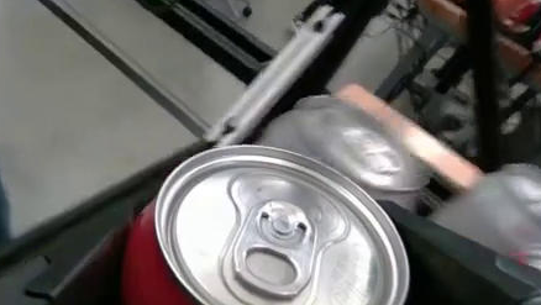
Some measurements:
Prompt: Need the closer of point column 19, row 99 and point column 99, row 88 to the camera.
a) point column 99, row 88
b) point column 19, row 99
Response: b)

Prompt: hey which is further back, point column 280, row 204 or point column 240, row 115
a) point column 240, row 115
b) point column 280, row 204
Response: a)

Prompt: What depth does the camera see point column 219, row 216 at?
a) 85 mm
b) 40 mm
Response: a)

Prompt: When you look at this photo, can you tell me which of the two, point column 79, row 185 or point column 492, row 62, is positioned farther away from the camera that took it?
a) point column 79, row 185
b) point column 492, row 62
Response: a)

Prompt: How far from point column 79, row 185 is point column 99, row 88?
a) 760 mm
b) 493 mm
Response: b)

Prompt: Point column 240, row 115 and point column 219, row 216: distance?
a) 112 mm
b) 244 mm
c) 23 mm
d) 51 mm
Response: b)

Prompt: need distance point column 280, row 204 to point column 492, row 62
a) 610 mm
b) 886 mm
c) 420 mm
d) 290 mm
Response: d)

